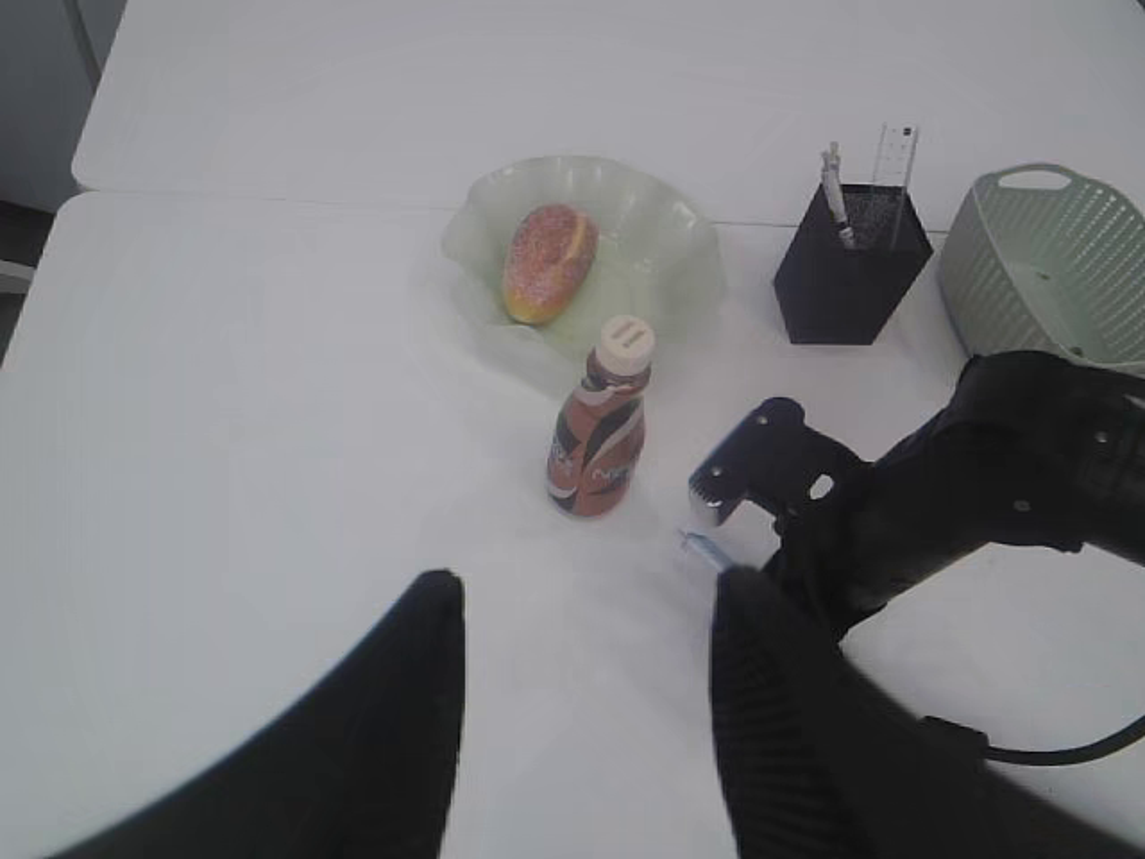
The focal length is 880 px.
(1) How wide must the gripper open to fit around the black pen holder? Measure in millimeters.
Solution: About 93 mm
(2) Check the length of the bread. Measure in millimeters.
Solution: About 98 mm
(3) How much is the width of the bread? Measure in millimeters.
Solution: About 61 mm
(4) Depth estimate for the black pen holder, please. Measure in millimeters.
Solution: About 669 mm
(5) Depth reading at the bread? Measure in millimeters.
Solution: About 659 mm
